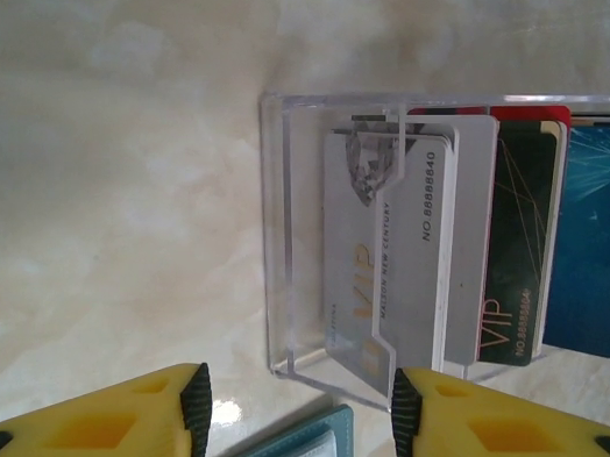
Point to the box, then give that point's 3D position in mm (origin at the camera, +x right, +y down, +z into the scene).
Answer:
(278, 229), at (-10, 0, 167)

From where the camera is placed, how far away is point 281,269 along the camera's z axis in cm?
17.1

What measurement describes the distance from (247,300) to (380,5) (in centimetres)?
12.4

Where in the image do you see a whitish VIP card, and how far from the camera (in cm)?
[394,252], 14.6 cm

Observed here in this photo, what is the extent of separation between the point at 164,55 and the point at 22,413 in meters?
0.11

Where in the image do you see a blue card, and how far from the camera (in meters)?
(597, 241), 0.164 meters

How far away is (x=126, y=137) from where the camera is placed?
0.13 m

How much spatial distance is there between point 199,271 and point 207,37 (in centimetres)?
7.3

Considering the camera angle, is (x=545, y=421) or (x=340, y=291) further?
(x=340, y=291)

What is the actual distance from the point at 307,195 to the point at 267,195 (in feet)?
0.06

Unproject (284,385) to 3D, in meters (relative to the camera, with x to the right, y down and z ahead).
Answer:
(-0.008, 0.063, 0.184)

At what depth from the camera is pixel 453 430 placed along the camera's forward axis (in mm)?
66

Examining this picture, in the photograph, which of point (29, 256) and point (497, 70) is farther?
point (497, 70)

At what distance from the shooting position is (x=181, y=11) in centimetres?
13.0

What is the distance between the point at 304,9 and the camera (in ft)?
0.51

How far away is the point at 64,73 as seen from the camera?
0.379 feet

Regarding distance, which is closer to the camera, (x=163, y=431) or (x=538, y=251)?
(x=163, y=431)

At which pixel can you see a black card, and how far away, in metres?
(522, 241), 0.159 metres

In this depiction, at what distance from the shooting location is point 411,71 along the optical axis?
194 millimetres

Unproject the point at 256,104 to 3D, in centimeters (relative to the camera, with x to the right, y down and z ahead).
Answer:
(-1.6, -4.1, 15.1)

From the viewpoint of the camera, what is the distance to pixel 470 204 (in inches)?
5.75
